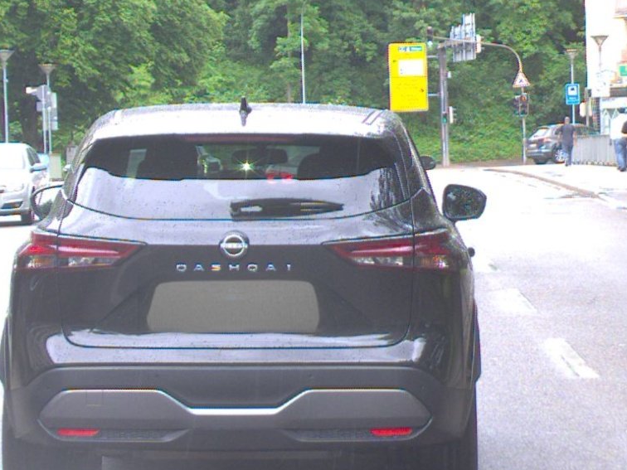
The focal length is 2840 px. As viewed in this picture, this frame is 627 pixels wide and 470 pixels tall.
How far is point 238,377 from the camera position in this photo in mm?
9969

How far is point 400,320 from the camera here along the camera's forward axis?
32.8 feet

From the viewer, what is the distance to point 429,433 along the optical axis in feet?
32.8

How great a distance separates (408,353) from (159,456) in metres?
0.95

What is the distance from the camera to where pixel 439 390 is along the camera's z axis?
32.8ft

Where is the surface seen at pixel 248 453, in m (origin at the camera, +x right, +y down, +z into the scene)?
(-0.23, 0.76, 9.99)

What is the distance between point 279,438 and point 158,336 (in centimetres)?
56

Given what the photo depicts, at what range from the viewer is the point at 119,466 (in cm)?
1002

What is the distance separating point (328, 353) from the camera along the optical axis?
391 inches

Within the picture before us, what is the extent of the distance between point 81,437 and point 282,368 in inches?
29.4

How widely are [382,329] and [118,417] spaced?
98 centimetres

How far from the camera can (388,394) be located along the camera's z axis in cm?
995

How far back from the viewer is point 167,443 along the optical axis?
996 centimetres

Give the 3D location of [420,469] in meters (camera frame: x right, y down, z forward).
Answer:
(0.39, 0.83, 10.20)

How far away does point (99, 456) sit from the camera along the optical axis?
1005cm

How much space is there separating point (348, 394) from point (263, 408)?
31 centimetres

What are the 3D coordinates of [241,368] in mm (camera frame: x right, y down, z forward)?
(-251, 463, 9971)
